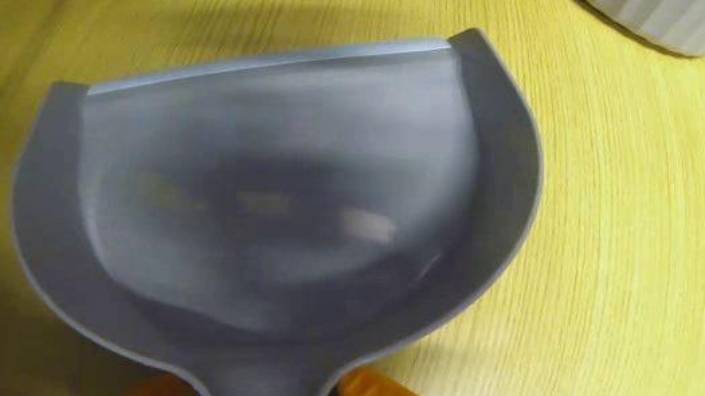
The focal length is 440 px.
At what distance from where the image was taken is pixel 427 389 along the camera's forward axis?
0.15 m

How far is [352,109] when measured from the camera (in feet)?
0.58

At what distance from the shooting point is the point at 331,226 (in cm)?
16.6

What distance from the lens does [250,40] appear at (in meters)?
0.20

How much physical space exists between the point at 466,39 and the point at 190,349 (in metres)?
0.18

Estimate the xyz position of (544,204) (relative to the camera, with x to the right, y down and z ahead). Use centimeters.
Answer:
(8.7, 0.4, 18.0)

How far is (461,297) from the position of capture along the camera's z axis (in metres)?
0.13

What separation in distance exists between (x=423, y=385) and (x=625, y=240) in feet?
0.39

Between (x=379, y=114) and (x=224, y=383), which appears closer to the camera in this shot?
(x=224, y=383)

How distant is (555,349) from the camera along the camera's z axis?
6.27 inches

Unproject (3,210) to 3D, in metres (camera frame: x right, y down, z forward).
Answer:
(-0.173, 0.010, 0.163)

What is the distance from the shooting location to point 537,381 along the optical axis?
15.4cm

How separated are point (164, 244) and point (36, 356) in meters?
0.09

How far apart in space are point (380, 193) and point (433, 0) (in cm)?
13.8

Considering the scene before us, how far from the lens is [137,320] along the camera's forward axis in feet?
0.45

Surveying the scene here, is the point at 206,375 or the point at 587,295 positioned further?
the point at 587,295

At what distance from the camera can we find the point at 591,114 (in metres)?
0.20

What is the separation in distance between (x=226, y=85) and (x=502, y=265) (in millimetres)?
135

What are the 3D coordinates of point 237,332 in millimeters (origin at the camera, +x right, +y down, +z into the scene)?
(-41, 57, 149)

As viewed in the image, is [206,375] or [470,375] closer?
[206,375]

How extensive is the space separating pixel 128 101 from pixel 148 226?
66mm
